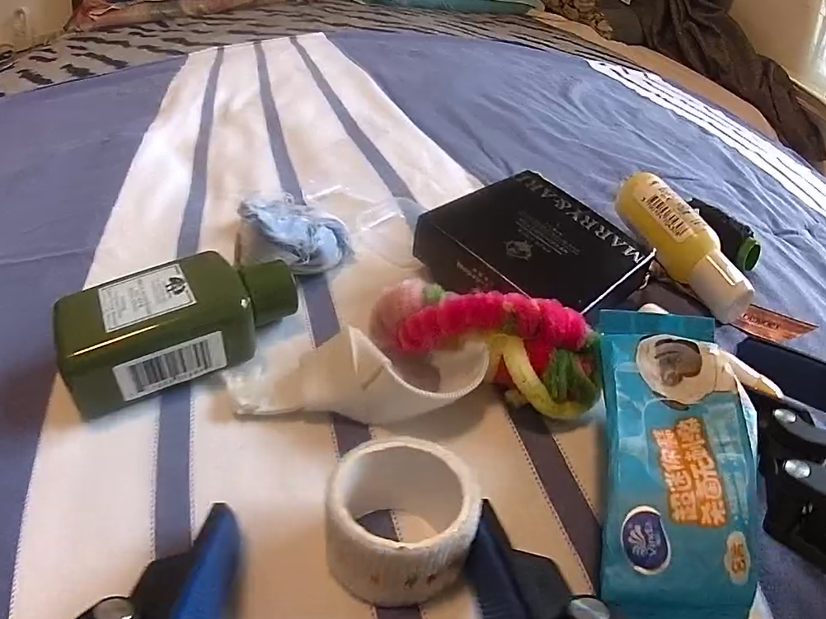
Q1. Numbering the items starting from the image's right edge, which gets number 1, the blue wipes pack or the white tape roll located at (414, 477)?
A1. the blue wipes pack

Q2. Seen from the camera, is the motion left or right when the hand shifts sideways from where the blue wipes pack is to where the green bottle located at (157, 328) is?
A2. left

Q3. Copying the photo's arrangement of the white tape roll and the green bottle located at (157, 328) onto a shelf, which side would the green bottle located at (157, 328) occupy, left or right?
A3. left

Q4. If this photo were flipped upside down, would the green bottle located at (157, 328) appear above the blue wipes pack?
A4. no

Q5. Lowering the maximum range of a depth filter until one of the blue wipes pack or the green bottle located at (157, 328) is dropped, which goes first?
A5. the green bottle

